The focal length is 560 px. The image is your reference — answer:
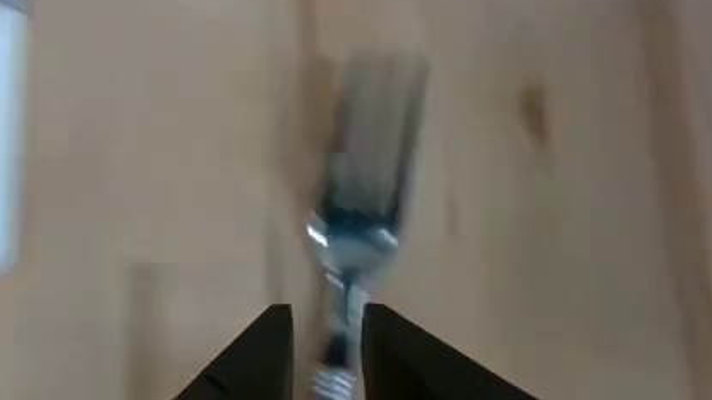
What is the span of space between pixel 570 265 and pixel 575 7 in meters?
0.083

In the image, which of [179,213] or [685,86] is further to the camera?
[685,86]

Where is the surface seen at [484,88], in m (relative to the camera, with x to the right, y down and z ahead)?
(0.039, -0.035, 0.184)

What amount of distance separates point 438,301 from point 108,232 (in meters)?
0.102

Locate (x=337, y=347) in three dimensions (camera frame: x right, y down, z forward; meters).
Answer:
(-0.006, 0.043, 0.160)

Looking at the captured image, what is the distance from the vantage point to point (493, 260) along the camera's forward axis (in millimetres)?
172

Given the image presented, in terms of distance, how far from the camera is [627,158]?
0.601 feet

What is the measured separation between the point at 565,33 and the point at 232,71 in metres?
0.107

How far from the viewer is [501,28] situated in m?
0.189

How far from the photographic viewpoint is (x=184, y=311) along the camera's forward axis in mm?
160

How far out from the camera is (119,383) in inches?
6.06

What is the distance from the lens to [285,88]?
17.8 cm

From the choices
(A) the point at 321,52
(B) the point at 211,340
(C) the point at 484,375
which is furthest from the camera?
(A) the point at 321,52

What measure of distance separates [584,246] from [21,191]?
0.569ft

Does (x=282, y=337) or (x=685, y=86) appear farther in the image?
(x=685, y=86)

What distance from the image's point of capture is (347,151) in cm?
17.5

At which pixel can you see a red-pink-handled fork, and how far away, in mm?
[331, 260], 167 mm

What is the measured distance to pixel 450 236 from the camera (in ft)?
0.567
